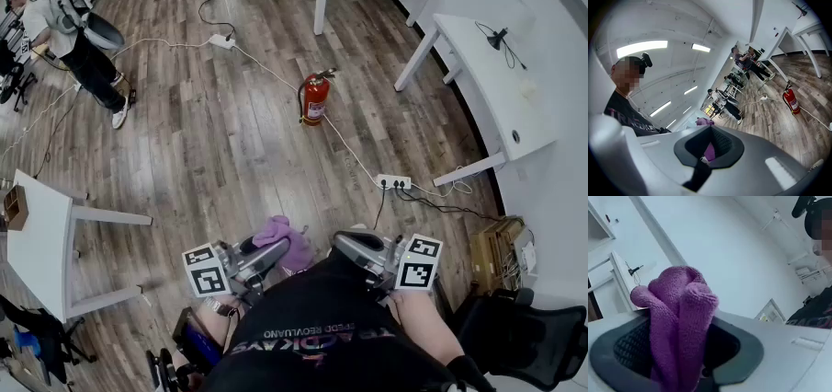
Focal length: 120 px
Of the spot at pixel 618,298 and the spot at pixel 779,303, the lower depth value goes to the spot at pixel 618,298.
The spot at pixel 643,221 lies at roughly 1.46 metres from the camera.
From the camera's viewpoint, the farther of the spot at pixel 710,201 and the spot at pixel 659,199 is the spot at pixel 710,201.
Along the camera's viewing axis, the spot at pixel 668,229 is 1.46 metres out.
